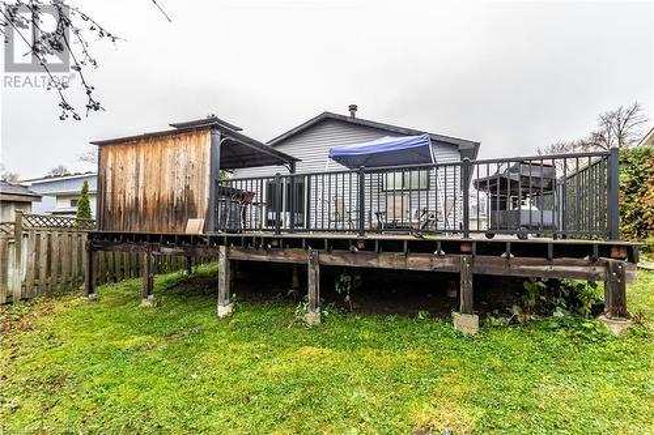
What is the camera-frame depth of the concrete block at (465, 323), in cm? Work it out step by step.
Edge pixels: (452, 323), (479, 323)
Actual size parallel to the image plane ~ 33.1 cm
Apparent size = 479 - 452 = 27 px
Focal length ~ 330 px
Distance from the camera = focal length * actual size / apparent size = 330 * 33.1 / 27 = 404.6 cm
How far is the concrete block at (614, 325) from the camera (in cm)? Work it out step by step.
Edge pixels: (597, 318), (632, 324)
Actual size parallel to the image plane ~ 37.7 cm
Apparent size = sqrt((632 - 597)**2 + (324 - 318)**2) = 36 px
Distance from the camera = focal length * actual size / apparent size = 330 * 37.7 / 36 = 345.6 cm
